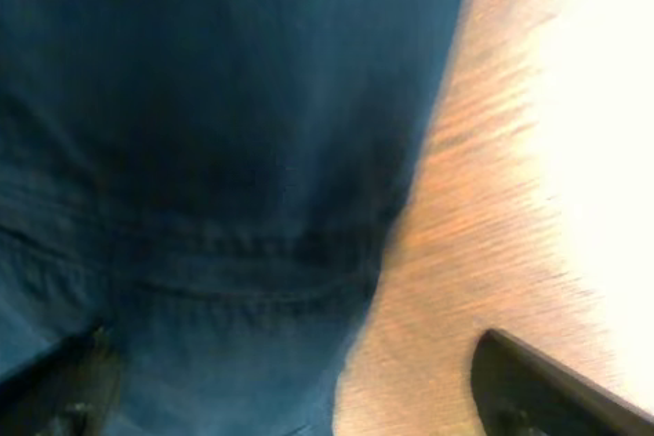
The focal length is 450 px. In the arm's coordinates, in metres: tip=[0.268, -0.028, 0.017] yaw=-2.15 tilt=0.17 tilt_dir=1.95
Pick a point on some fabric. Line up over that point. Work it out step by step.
Fabric: at (145, 104)
Where the gripper would land: (303, 261)
Offset right in the picture ≈ -0.035 m
Offset up in the picture ≈ 0.043 m
Picture right, in the arm's axes = (cos(yaw), sin(yaw)) = (cos(-2.15), sin(-2.15)) = (-0.547, -0.837)
Picture up, in the arm's axes = (-sin(yaw), cos(yaw)) = (0.837, -0.547)
Move = offset right * picture right + offset up * picture up = -0.035 * (-0.547, -0.837) + 0.043 * (0.837, -0.547) = (0.055, 0.006) m
Target = tip + move = (0.268, -0.028) + (0.055, 0.006) = (0.323, -0.022) m
Length of the move = sqrt(0.055^2 + 0.006^2) = 0.055 m
Lined up before the move (within 0.02 m)? 0.055 >= 0.02, so no
